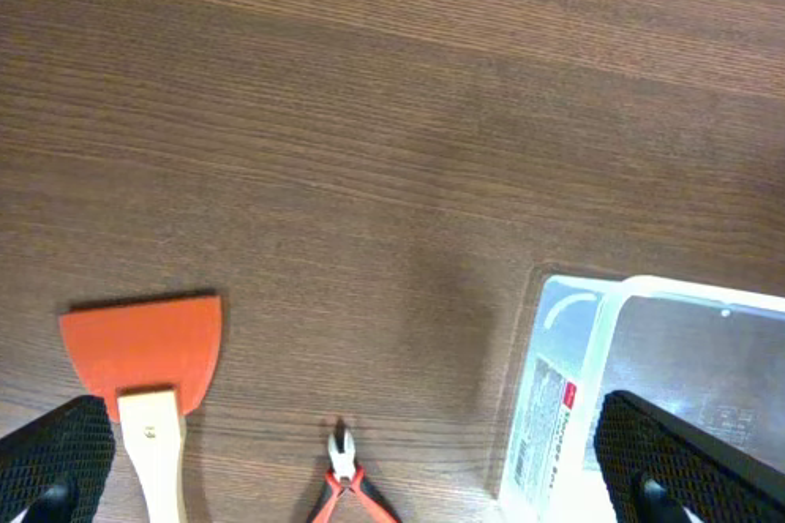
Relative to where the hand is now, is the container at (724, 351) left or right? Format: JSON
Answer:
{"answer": "right"}
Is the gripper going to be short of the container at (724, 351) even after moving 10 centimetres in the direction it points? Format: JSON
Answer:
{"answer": true}
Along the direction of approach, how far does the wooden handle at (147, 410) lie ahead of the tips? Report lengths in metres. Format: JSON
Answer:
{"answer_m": 0.161}
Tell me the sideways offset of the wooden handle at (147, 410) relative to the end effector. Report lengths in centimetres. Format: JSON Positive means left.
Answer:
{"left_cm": 12.7}
